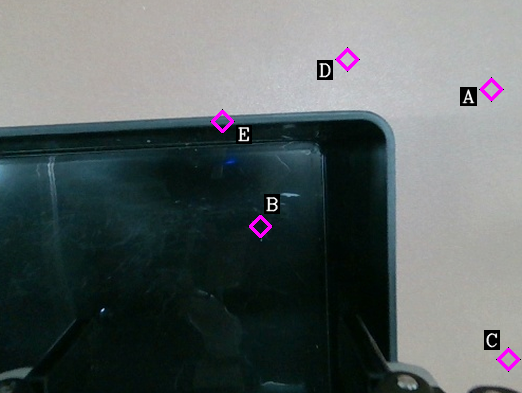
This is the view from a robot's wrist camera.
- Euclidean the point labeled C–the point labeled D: 234 mm
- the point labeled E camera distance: 161 mm
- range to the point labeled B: 275 mm
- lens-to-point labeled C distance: 294 mm
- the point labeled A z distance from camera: 269 mm
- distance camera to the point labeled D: 264 mm
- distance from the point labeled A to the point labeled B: 177 mm
